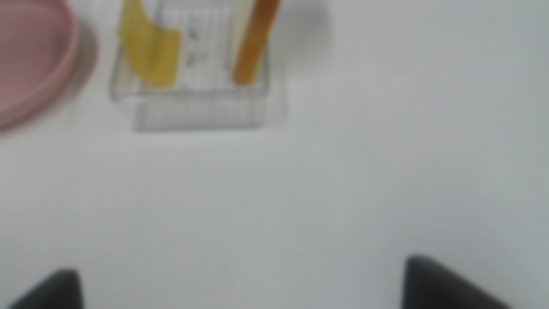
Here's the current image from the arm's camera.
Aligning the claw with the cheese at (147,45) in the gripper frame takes 0.08 m left and 0.01 m up.
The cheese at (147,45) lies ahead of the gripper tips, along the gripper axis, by 0.39 m.
